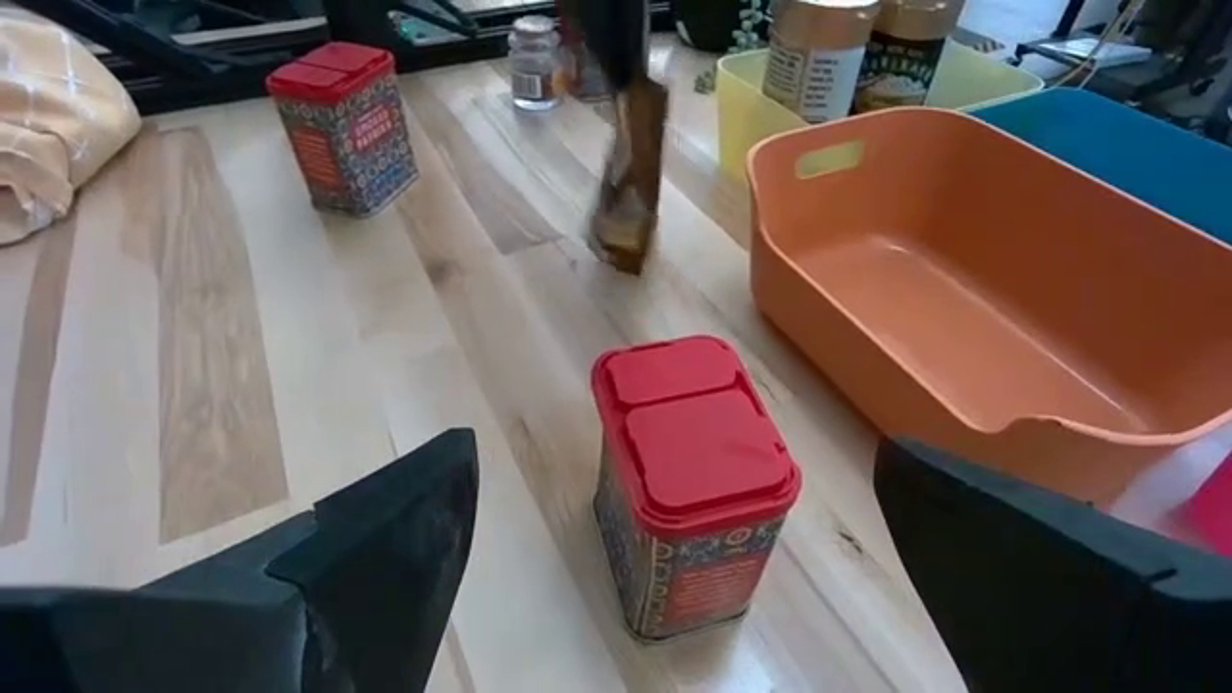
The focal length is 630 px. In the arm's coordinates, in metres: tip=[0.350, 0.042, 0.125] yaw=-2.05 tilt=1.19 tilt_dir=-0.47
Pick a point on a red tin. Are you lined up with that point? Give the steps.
Red tin: at (695, 480)
Going straight down, the gripper lands: below the picture
Offset right in the picture ≈ 0.006 m
Offset up in the picture ≈ 0.025 m
Picture right, in the arm's axes = (cos(yaw), sin(yaw)) = (cos(-2.05), sin(-2.05)) = (-0.461, -0.887)
Picture up, in the arm's axes = (-sin(yaw), cos(yaw)) = (0.887, -0.461)
Move = offset right × picture right + offset up × picture up = 0.006 × (-0.461, -0.887) + 0.025 × (0.887, -0.461) = (0.019, -0.017) m
New position = tip + move = (0.350, 0.042) + (0.019, -0.017) = (0.369, 0.025) m
Distance to move = √(0.019² + (-0.017)²) = 0.025 m
Lined up (within 0.02 m)? 0.025 ≥ 0.02, so no
